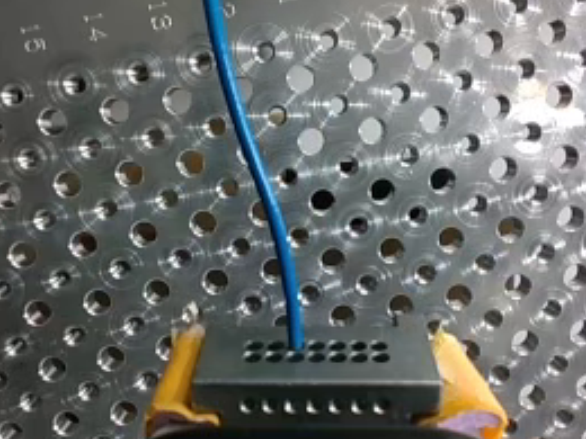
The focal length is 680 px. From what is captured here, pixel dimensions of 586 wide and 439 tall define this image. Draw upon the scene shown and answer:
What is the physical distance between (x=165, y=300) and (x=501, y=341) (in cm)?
11.5

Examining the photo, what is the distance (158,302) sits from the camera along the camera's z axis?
0.228m

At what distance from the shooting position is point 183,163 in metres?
0.223

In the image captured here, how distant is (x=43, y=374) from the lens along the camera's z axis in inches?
9.08

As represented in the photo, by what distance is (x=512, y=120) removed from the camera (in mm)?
220

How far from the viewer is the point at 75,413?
0.762 feet

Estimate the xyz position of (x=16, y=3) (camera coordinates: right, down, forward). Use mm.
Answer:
(-84, -66, 214)

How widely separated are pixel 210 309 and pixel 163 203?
0.039 meters

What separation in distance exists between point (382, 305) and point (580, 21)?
110 millimetres

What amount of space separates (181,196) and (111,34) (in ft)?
0.177

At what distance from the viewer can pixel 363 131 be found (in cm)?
22.1

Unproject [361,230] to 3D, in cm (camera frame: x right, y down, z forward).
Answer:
(2.3, 0.4, 22.6)

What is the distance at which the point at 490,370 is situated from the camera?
0.759 ft

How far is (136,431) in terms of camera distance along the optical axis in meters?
0.234
